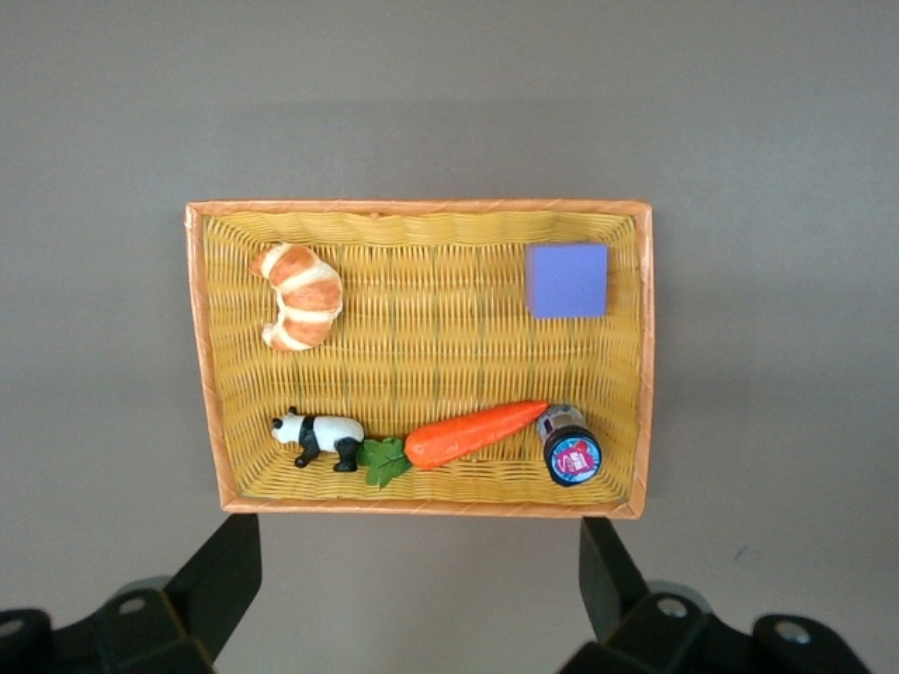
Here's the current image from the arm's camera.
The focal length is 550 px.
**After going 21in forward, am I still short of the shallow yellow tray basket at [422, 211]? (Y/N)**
N.

